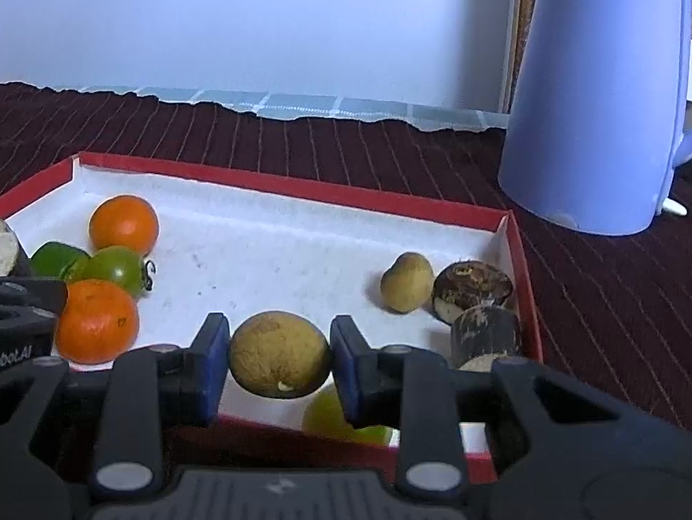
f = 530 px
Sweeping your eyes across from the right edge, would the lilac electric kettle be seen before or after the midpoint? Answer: Before.
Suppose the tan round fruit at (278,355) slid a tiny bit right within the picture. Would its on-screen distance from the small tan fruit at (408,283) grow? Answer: No.
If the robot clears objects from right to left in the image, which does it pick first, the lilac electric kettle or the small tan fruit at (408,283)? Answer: The lilac electric kettle.
